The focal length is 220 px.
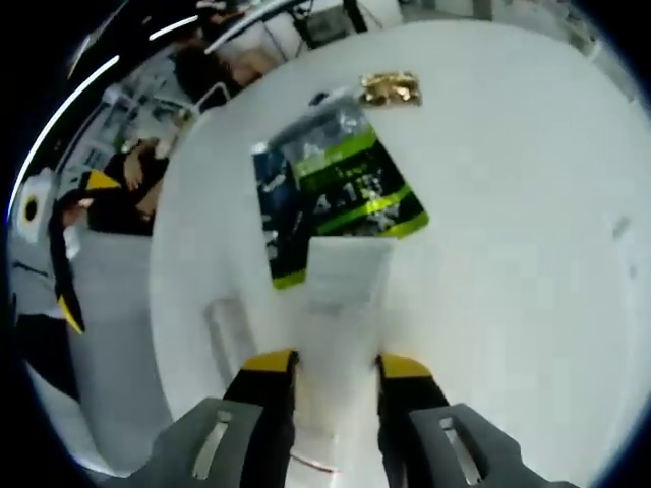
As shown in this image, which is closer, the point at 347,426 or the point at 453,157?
the point at 347,426

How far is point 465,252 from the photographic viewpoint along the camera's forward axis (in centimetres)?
11.6

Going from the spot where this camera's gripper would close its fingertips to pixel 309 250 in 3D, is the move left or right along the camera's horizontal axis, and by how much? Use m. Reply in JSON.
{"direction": "left", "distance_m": 0.031}

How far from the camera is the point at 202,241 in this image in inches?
8.07

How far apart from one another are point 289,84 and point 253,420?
1.148ft

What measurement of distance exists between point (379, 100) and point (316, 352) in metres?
0.21

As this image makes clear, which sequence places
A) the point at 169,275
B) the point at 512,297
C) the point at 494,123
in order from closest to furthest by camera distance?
1. the point at 512,297
2. the point at 494,123
3. the point at 169,275

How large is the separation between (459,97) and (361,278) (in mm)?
191

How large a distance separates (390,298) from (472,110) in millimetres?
178

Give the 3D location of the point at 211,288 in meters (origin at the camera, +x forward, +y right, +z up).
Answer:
(0.184, -0.125, -0.034)

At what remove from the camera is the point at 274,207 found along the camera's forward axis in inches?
6.77

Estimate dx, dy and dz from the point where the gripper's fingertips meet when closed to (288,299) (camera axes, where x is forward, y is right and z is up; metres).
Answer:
(0.022, -0.047, 0.023)

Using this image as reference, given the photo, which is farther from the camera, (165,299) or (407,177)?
(165,299)

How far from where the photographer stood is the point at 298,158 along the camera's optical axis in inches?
6.90

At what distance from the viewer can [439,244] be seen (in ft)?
0.40

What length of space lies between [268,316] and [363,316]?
80 millimetres

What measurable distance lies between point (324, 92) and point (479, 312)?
0.26 metres

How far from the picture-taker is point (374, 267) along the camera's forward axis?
129 millimetres

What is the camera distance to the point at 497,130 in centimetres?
12.1

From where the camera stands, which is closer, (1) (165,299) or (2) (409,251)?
(2) (409,251)

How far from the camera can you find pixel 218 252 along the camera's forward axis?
0.19 meters

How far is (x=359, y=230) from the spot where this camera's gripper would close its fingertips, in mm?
72

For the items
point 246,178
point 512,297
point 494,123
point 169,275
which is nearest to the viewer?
point 512,297

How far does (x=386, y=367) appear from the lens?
3.50 inches

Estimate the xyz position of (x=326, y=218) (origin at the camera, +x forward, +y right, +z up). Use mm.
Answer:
(151, -9, 25)

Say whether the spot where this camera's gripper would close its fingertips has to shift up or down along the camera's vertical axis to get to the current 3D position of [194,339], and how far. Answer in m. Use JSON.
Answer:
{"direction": "down", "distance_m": 0.035}

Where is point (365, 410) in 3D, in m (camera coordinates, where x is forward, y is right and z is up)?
(0.112, 0.017, -0.101)
